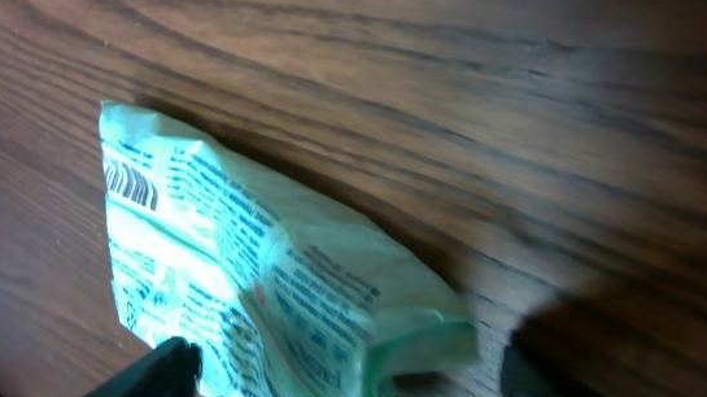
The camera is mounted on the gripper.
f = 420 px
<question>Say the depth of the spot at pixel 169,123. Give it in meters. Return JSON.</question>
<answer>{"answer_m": 0.12}</answer>
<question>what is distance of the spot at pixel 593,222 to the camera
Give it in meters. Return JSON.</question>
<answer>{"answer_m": 0.08}</answer>
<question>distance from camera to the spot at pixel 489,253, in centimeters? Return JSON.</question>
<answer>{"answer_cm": 9}</answer>
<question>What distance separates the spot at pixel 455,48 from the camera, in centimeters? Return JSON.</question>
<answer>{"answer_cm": 8}</answer>
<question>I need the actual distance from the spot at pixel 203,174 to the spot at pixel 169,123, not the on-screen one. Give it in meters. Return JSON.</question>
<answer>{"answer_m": 0.02}</answer>
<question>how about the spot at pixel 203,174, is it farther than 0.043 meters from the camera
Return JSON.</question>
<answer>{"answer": true}</answer>
